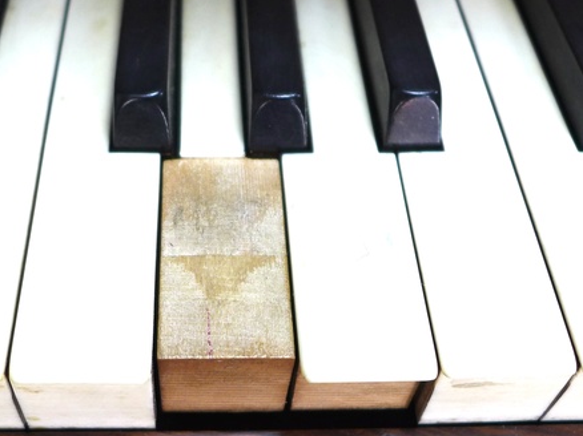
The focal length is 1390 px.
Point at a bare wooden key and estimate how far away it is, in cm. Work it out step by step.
Position in the image: (224, 286)
Edges: (221, 161), (226, 408)
Span in the image = sqrt((226 - 221)**2 + (408 - 161)**2) = 247 px
Real span ~ 4.5 cm
Distance from the camera = focal length * real span / span in the image = 1390 * 4.5 / 247 = 25.3 cm
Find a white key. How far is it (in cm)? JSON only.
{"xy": [479, 247], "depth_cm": 26.5}
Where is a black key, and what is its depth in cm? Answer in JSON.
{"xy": [272, 63], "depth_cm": 28.4}
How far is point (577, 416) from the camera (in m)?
0.261
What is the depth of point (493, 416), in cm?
26.0
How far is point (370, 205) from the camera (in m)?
0.271
